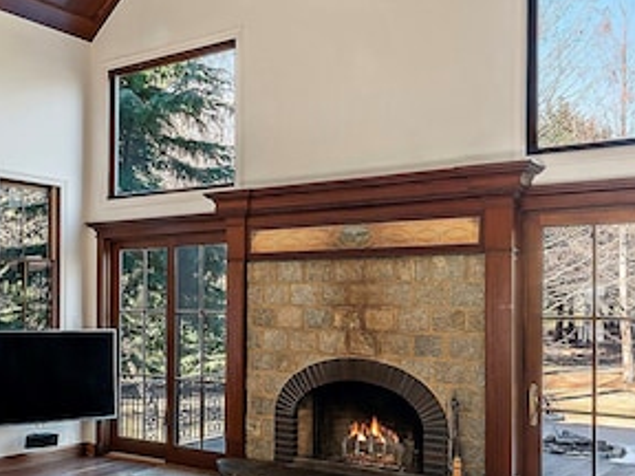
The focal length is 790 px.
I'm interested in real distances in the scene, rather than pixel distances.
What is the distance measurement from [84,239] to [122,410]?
185 centimetres

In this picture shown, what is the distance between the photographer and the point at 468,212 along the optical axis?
600cm

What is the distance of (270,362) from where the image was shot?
6664mm

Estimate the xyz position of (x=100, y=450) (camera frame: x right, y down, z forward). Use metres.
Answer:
(-2.22, 2.19, 7.75)

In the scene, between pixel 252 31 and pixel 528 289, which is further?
pixel 252 31

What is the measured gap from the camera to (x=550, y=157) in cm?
605

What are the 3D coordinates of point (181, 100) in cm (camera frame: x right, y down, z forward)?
(-134, -135, 782)

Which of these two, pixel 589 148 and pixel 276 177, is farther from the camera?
pixel 276 177

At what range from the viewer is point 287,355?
6.58 m

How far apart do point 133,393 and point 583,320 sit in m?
4.22

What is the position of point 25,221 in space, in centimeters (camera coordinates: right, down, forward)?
(-289, -18, 754)

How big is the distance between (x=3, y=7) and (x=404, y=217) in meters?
4.21

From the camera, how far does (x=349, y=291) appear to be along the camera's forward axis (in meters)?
6.39

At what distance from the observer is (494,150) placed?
244 inches

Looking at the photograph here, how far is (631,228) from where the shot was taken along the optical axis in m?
5.81

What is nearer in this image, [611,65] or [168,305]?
[611,65]

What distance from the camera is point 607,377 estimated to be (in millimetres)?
5771

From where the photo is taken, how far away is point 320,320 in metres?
6.48

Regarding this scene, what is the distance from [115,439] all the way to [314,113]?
3.81m

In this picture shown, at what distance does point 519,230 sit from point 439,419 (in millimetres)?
1470

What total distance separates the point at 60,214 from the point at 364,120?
10.6 ft
